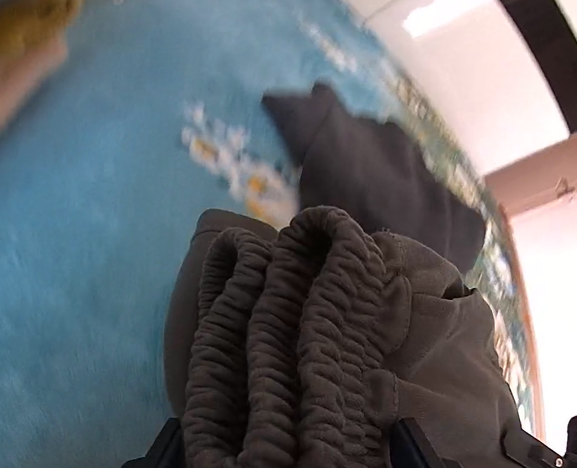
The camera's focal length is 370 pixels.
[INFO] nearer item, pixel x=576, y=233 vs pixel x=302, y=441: Pixel x=302, y=441
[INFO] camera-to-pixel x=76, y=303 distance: 8.7 inches
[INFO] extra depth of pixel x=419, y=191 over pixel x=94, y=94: 9.2 inches
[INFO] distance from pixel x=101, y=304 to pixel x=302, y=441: 7.7 inches
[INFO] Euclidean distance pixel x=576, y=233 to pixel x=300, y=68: 108.0 inches
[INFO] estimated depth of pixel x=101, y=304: 9.2 inches
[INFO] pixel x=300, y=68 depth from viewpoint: 25.5 inches
